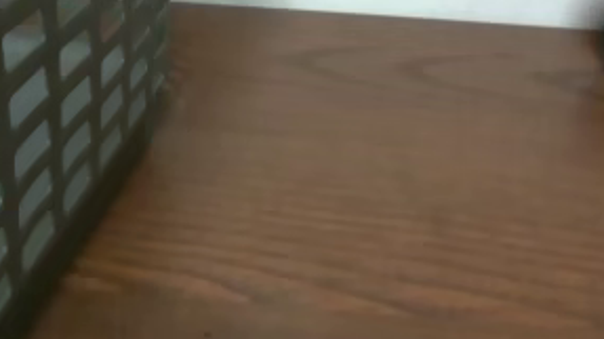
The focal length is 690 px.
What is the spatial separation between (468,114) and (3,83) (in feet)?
1.077

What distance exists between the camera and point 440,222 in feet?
1.230

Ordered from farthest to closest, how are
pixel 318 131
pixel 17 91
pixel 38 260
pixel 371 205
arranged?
pixel 318 131 → pixel 371 205 → pixel 38 260 → pixel 17 91

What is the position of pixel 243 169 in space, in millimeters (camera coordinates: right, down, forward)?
(-35, -1, 402)

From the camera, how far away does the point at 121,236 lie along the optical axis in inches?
13.75

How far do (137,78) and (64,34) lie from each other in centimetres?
10.5

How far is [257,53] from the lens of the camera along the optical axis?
20.52 inches

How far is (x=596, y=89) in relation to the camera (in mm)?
503

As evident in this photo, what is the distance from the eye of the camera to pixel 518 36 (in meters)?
0.566

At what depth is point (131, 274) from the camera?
0.329 metres

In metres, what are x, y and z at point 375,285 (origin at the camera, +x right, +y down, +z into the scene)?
(0.035, 0.055, 0.334)

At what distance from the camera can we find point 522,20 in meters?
0.587

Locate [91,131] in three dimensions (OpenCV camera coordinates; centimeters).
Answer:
(-9.4, -1.7, 30.3)

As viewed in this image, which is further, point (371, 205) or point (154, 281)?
point (371, 205)

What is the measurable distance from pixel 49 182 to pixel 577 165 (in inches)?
12.21

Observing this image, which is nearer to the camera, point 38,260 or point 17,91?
point 17,91

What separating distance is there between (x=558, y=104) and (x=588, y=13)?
144mm

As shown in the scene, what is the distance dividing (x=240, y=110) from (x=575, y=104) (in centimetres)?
23.7

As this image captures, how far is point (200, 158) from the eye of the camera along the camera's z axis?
1.337 feet

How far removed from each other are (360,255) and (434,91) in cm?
18.3

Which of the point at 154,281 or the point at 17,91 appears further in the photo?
the point at 154,281

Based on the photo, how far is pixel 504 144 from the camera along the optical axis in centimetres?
43.8

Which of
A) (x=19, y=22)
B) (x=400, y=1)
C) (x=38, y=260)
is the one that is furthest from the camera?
(x=400, y=1)
